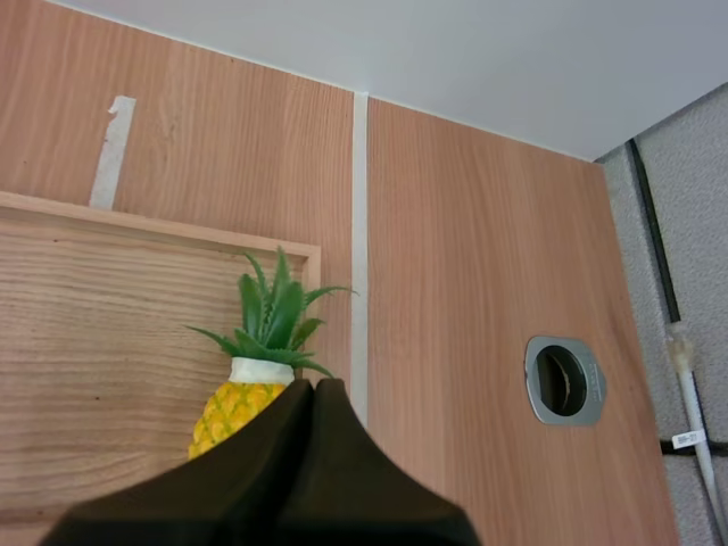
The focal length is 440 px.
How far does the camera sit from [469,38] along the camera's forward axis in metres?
0.307

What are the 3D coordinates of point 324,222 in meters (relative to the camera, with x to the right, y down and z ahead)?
(-0.030, -0.039, 0.312)

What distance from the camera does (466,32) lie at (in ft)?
0.992

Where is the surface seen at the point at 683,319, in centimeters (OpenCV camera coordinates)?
(26.9, 3.5, 37.1)

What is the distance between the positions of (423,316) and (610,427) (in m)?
0.184

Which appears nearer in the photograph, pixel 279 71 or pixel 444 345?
pixel 444 345

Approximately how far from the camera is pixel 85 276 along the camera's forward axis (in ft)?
0.775

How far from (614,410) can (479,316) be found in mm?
144

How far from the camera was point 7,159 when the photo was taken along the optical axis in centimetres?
24.8

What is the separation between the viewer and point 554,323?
14.33 inches

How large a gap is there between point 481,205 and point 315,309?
0.186m

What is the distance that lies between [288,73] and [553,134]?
0.247 meters

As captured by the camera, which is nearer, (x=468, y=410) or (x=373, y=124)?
(x=468, y=410)

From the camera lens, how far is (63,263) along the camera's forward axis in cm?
23.4

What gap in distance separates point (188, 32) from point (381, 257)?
0.687ft

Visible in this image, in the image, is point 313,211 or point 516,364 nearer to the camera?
point 313,211

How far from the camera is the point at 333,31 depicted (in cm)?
30.4

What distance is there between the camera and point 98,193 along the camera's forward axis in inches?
10.24

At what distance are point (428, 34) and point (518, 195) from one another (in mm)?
160

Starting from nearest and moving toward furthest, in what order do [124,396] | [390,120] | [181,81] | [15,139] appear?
1. [124,396]
2. [15,139]
3. [181,81]
4. [390,120]

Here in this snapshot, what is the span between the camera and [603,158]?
1.488 ft

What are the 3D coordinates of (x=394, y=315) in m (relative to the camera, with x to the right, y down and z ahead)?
(0.019, 0.027, 0.310)

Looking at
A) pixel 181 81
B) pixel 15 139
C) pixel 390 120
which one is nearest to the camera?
pixel 15 139
